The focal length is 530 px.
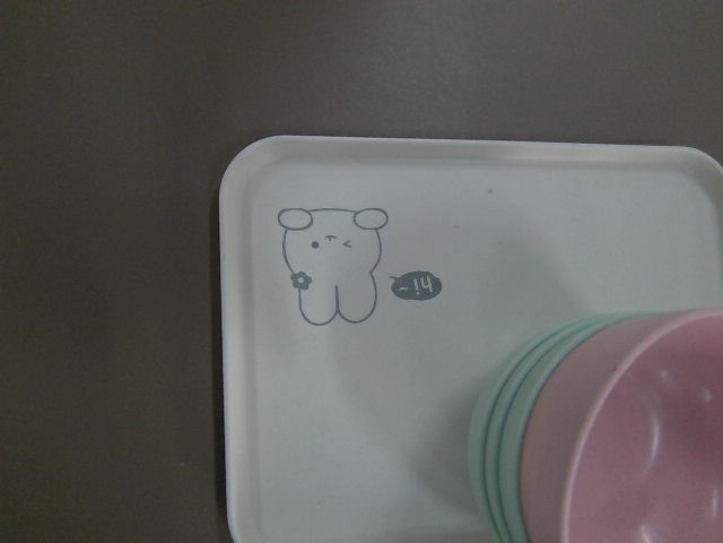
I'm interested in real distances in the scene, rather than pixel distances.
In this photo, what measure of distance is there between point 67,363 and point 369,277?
0.508 ft

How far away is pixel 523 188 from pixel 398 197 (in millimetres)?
76

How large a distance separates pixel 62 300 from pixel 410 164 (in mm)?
192

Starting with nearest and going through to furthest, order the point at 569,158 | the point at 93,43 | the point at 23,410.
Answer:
the point at 23,410, the point at 93,43, the point at 569,158

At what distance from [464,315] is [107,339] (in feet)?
0.60

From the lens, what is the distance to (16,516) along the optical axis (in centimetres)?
24.1

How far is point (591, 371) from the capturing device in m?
0.18

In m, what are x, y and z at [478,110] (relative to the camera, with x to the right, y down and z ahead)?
(0.068, -0.096, 0.308)

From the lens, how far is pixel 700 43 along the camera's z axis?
34.4cm

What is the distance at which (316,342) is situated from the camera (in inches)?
10.79

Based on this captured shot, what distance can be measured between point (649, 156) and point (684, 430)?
16.7 cm

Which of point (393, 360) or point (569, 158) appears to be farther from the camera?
point (569, 158)

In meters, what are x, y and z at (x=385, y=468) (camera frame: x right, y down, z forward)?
(0.012, 0.101, 0.273)

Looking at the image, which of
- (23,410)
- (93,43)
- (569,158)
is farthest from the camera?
(569,158)

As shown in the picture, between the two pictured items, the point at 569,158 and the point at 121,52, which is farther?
the point at 569,158

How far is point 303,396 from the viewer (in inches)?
10.61

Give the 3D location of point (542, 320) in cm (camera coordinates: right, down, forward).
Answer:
(10.3, 2.6, 29.9)

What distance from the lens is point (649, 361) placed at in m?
0.24

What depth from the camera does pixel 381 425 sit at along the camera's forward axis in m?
0.28

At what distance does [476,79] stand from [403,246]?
110mm

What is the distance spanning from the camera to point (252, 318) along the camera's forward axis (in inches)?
10.59

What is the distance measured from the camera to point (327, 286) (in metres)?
0.28
